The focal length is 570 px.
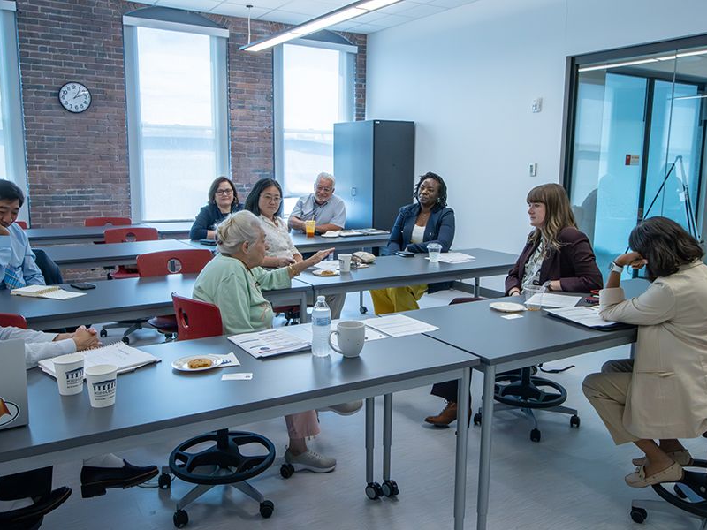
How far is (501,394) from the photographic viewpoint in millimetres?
3284

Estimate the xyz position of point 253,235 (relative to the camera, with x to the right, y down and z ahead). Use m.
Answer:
(-0.45, -0.13, 2.56)

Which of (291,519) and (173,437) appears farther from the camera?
(291,519)

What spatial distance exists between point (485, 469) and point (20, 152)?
20.9ft

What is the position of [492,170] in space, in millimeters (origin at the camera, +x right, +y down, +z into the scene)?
(1562, -1065, 6333)

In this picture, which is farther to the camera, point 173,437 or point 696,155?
point 696,155

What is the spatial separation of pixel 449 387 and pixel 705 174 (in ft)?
9.72

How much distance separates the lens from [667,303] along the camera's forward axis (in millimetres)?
2213

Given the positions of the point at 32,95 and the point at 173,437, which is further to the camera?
the point at 32,95

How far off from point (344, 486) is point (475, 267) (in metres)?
1.91

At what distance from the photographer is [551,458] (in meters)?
2.85

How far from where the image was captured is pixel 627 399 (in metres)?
2.36

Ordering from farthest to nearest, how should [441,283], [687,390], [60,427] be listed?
[441,283], [687,390], [60,427]

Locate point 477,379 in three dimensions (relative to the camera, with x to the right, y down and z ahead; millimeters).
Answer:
(878, 809, 3995)

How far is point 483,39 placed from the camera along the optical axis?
20.7 ft

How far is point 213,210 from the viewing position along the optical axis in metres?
5.29

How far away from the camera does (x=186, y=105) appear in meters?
7.26

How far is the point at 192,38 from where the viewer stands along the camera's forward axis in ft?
23.5

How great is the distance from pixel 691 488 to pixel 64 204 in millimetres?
6606

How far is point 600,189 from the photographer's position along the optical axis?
17.5 ft

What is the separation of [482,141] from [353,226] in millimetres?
2194

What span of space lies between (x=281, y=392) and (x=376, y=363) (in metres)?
0.40

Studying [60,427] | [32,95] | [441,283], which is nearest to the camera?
[60,427]
